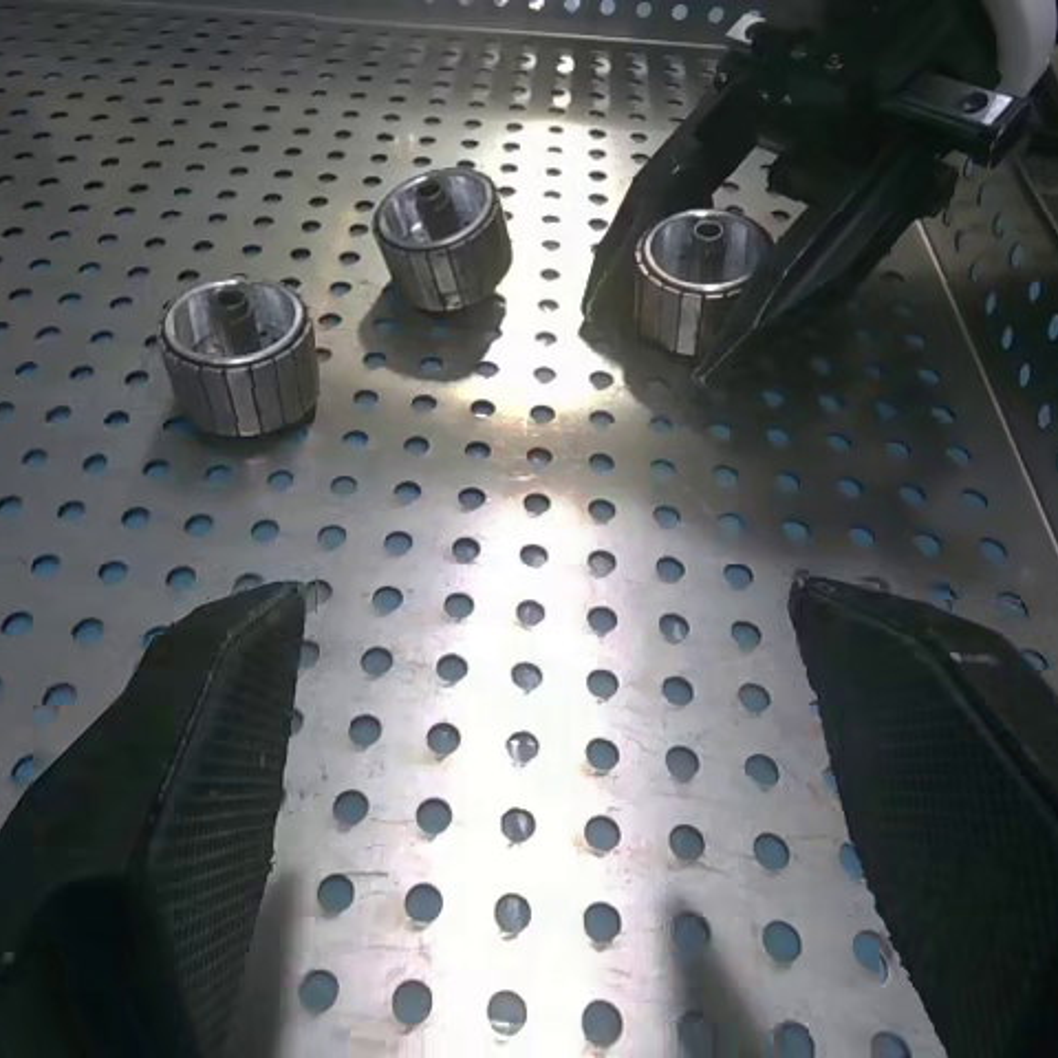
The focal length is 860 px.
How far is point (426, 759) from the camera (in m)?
0.159
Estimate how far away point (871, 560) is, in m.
0.191
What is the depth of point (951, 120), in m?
0.190
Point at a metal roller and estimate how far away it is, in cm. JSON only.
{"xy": [239, 336], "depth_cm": 19.8}
